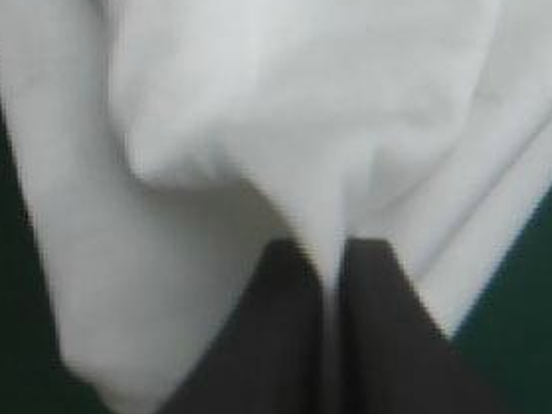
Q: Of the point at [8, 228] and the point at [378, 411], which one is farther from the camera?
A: the point at [8, 228]
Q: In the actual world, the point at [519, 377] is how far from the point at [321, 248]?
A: ~12.5 centimetres
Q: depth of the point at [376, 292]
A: ~10.2 centimetres
